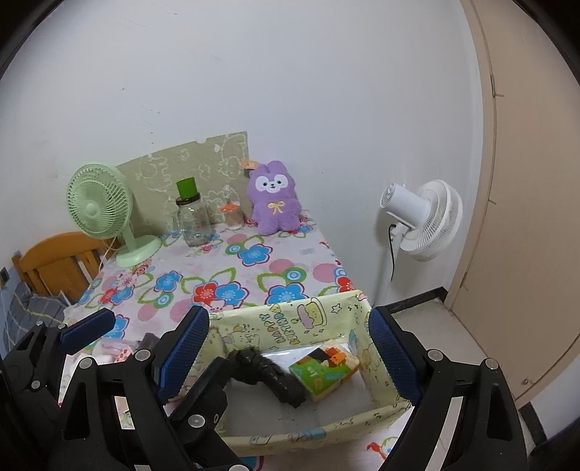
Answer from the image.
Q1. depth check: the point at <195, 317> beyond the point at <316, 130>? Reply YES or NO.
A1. NO

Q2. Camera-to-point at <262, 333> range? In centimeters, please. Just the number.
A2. 25.7

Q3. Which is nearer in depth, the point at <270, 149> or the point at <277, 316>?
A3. point at <277, 316>

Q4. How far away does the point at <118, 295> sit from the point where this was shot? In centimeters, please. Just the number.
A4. 42.6

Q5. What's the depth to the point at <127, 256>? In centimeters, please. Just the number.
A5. 55.0

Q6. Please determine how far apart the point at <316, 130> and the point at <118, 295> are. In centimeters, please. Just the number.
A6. 72.7

